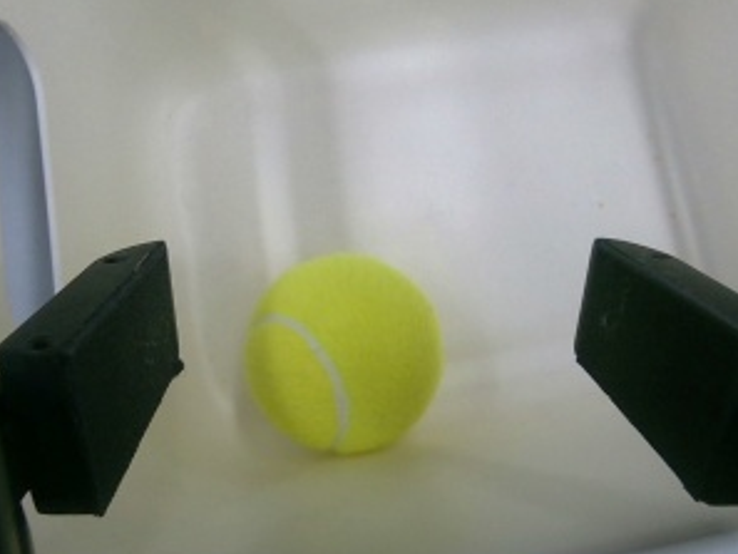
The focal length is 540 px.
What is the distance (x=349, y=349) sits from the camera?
7.39 inches

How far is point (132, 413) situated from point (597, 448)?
7.71 inches

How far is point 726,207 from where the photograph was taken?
233 mm

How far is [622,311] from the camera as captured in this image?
0.310 feet

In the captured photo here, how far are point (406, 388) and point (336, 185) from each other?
97 millimetres

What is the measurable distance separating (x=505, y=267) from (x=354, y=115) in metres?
0.10

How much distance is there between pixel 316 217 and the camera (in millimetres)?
236

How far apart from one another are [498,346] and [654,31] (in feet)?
0.53

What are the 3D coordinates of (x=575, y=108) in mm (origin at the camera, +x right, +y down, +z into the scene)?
(94, -78, 254)

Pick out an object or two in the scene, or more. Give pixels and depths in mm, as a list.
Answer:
- yellow tennis ball (344, 354): 187 mm

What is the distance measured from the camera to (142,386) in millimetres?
85

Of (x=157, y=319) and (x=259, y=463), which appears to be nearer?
(x=157, y=319)

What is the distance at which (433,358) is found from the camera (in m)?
0.20

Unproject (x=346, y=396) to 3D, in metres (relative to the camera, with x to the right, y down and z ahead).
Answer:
(-0.008, 0.041, 0.187)

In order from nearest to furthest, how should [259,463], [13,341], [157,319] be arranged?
[13,341] → [157,319] → [259,463]

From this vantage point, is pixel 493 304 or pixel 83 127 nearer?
pixel 83 127

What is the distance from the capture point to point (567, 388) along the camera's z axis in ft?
0.75

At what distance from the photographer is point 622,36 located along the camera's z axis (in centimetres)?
25.7
